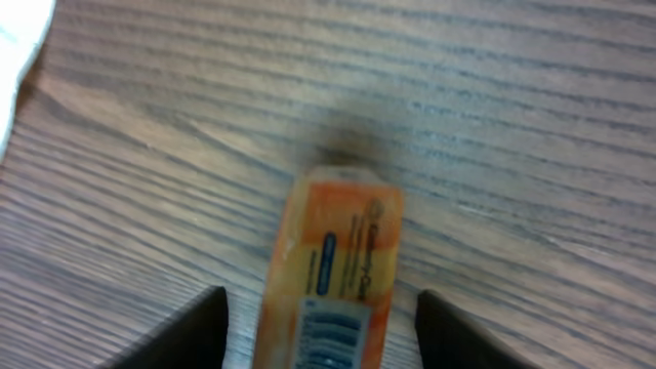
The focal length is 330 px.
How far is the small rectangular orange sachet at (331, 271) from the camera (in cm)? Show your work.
Actual size ≈ 2.7 cm
Edges: (271, 263), (393, 280)
Size in pixels = √((393 - 271)² + (280 - 263)²) = 123 px
Distance = focal length · actual size / size in pixels = 330 · 2.7 / 123 = 7.2 cm
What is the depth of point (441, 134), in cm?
11.8
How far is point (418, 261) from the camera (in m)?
0.121
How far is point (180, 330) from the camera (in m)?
0.067
